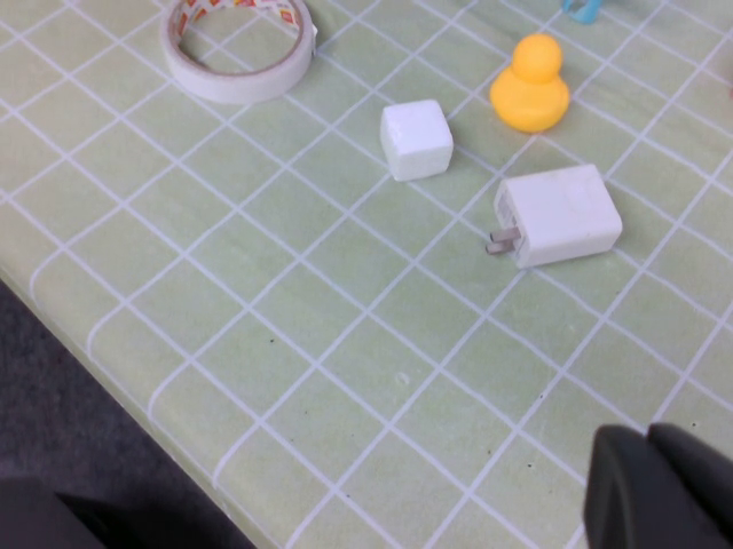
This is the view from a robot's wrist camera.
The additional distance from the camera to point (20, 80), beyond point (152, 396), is 0.082 meters.
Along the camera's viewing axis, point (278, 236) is 0.390 meters out.
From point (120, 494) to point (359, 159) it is 0.805 meters.
